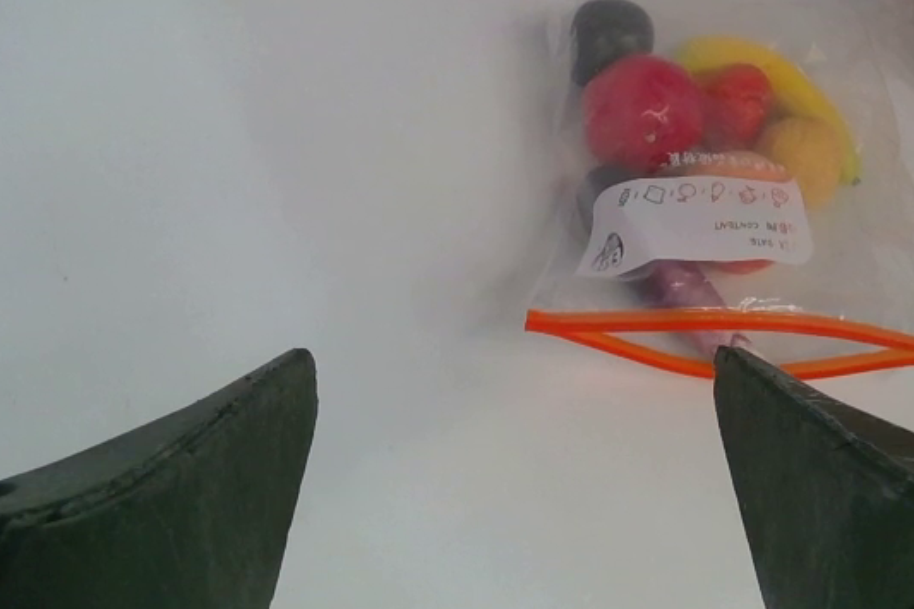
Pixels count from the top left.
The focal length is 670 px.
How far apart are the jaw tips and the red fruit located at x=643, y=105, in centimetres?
28.7 cm.
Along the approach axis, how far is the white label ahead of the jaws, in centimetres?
16.9 cm.
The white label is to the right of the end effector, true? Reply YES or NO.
YES.
